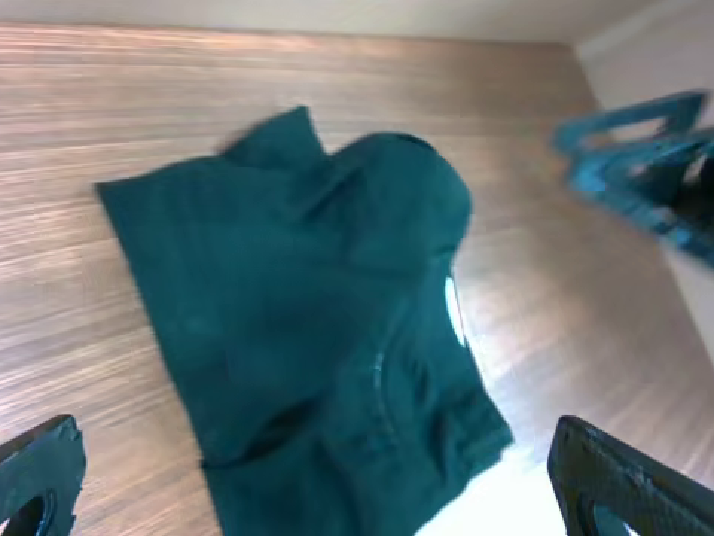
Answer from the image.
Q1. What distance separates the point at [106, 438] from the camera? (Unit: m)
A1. 0.285 metres

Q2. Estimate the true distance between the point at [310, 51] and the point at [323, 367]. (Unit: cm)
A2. 31.1 centimetres

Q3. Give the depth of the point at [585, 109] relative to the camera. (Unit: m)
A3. 0.775 metres

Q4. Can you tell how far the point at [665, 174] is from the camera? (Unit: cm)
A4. 21.7 centimetres

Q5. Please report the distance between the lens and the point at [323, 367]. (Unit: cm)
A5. 34.7 centimetres

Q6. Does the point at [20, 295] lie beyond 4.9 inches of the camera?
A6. Yes

